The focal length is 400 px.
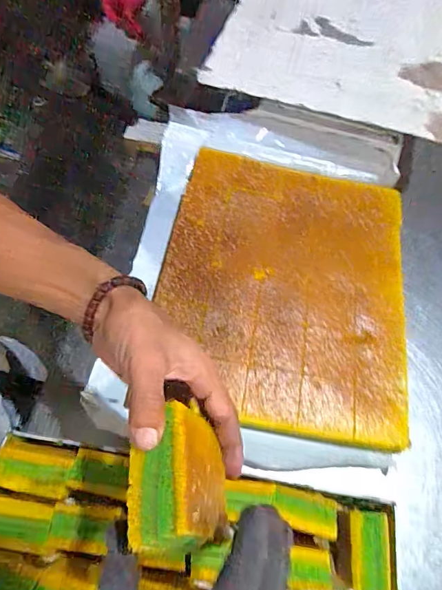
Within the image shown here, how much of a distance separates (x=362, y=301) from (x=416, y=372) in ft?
0.414

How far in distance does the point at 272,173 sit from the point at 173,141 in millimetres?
184

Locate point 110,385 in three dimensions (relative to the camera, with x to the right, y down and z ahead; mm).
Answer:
(-148, 121, 530)

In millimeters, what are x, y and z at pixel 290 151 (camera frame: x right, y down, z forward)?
(122, -250, 694)

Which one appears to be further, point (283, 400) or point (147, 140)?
point (147, 140)

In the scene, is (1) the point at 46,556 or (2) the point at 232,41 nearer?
(1) the point at 46,556

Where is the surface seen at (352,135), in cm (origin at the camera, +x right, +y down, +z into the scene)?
(22.2, -26.8, 67.3)

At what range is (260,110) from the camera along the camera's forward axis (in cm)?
67.8

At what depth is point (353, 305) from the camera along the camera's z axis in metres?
0.584

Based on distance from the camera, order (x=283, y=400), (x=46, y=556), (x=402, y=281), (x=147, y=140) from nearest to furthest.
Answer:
(x=46, y=556)
(x=283, y=400)
(x=402, y=281)
(x=147, y=140)

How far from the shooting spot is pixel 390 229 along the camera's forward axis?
64.8 centimetres

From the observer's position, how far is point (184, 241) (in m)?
0.603

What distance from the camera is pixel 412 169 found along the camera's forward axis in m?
0.671

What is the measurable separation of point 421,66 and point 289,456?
27.86 inches

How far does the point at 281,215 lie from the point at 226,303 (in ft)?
0.616

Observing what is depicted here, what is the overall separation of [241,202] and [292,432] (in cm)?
35.8

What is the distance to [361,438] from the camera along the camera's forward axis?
498 mm

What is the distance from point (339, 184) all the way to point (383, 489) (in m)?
0.468

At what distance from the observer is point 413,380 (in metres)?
0.564

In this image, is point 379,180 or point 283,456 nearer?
point 283,456

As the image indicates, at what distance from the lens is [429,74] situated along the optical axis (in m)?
0.720

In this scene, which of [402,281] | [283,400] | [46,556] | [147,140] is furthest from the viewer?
[147,140]

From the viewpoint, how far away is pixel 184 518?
0.706 ft
